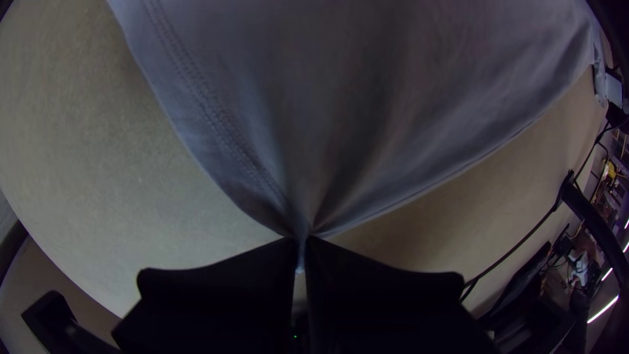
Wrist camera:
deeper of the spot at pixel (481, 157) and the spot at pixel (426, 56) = The spot at pixel (481, 157)
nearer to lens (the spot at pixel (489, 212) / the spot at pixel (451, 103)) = The spot at pixel (451, 103)
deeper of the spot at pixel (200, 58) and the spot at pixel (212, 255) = The spot at pixel (212, 255)
